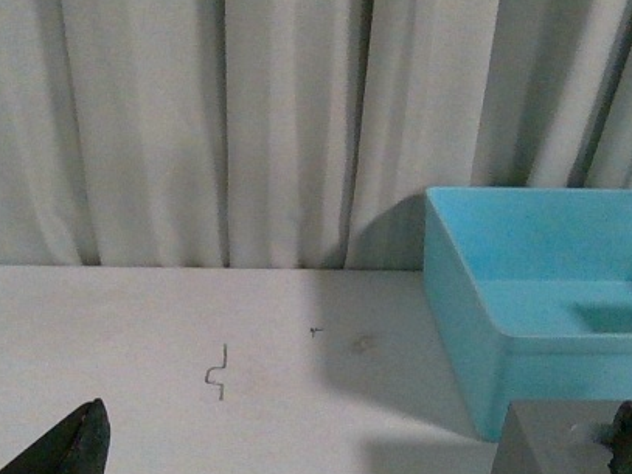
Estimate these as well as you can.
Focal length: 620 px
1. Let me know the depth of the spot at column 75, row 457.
approximately 8.3 centimeters
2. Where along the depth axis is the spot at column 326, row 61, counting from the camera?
approximately 54.0 centimeters
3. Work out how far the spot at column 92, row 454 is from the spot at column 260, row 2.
approximately 46.8 centimeters
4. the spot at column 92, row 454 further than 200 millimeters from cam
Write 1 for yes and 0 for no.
0
